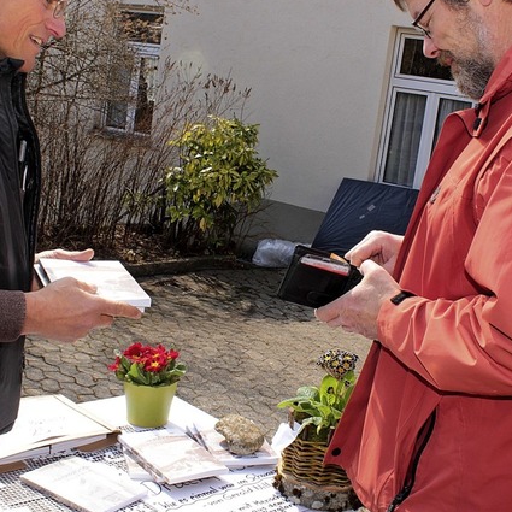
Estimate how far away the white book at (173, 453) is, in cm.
233.2
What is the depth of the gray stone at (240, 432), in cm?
248.4
